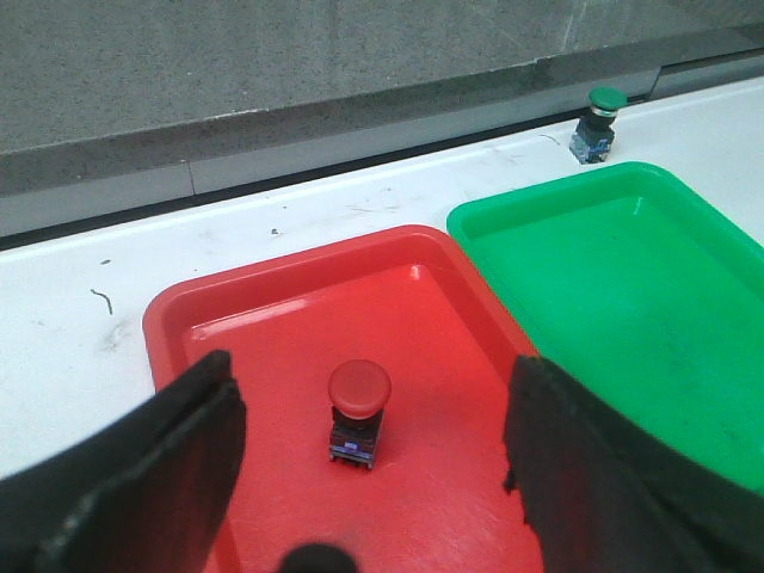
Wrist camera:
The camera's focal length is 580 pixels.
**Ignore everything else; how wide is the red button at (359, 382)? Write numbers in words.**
thirty-six millimetres

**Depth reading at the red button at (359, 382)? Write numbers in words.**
three hundred forty-nine millimetres

